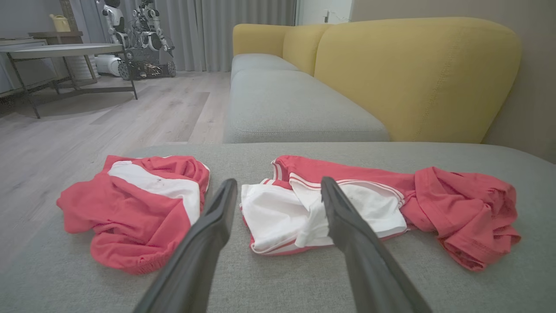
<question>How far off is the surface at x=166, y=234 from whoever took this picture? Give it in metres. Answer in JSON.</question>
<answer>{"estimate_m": 0.23}</answer>
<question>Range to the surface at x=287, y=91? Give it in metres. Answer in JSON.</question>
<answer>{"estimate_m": 0.93}</answer>
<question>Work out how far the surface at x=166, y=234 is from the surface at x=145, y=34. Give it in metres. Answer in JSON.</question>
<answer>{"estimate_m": 3.48}</answer>
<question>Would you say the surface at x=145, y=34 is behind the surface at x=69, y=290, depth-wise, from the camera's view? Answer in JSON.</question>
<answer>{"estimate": true}</answer>
